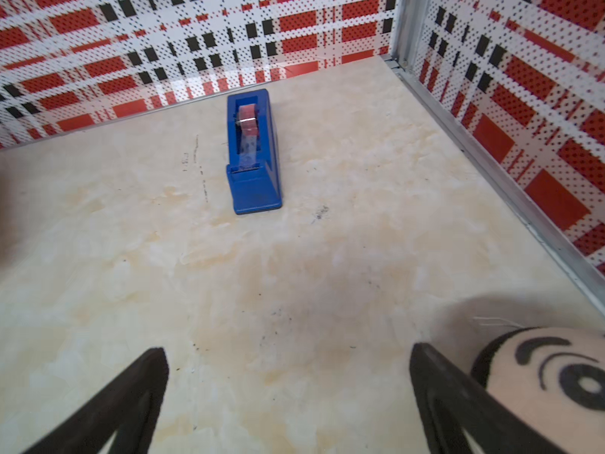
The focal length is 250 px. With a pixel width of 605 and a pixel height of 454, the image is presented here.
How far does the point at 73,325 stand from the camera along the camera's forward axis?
26.2cm

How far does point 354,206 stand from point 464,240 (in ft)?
0.400

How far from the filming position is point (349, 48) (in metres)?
0.504

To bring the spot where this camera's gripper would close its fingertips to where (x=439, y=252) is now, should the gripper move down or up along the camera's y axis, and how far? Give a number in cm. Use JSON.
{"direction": "up", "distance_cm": 2.4}

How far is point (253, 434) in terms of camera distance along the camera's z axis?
20.7cm

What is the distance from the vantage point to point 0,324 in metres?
0.268

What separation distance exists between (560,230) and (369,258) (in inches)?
9.70

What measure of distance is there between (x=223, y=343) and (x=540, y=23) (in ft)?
1.562

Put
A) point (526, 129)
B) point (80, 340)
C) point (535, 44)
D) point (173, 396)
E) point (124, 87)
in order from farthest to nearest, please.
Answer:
1. point (124, 87)
2. point (526, 129)
3. point (535, 44)
4. point (80, 340)
5. point (173, 396)

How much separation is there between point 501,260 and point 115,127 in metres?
0.626

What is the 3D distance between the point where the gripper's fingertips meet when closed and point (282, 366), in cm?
15.3

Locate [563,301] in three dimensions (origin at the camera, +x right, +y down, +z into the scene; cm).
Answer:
(23.7, 6.3, 24.8)

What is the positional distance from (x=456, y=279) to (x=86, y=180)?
532 millimetres

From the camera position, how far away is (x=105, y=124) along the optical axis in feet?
1.638

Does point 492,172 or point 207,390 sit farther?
point 492,172

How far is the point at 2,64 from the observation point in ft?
1.267

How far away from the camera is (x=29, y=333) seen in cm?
26.0

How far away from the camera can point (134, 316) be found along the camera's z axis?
26.3 cm

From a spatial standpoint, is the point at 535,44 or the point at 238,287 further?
the point at 535,44

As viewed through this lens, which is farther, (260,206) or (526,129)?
(526,129)

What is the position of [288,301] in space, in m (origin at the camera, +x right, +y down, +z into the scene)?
(-0.015, 0.072, 0.263)

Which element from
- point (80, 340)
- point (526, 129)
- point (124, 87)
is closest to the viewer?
point (80, 340)

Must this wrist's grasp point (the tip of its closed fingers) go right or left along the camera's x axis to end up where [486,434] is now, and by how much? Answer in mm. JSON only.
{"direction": "right", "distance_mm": 51}

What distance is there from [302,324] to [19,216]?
453 mm

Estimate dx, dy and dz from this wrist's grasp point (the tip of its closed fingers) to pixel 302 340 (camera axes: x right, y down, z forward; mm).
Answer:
(5, 51, 147)

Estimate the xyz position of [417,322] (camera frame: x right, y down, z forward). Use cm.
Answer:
(10.6, 8.3, 24.5)

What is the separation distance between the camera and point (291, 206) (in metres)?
0.327
